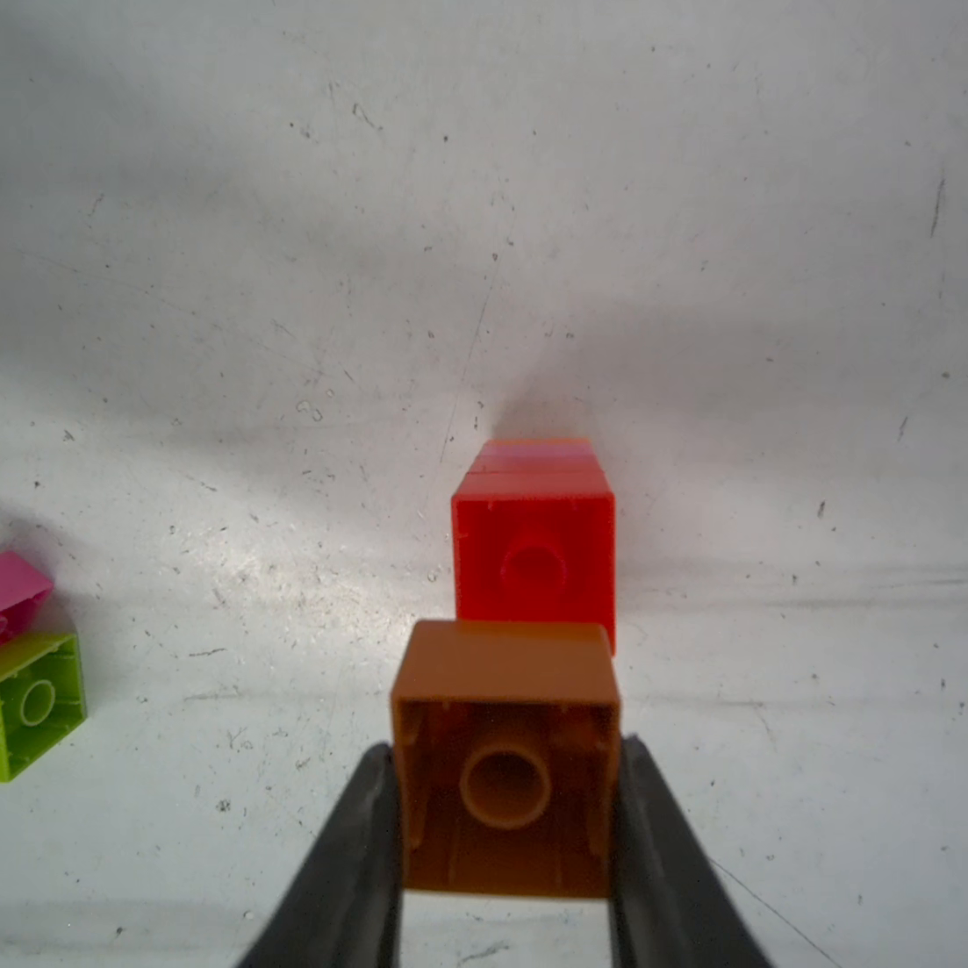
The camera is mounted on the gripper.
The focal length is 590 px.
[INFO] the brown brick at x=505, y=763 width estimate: 3 centimetres
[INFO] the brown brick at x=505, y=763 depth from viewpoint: 9 centimetres
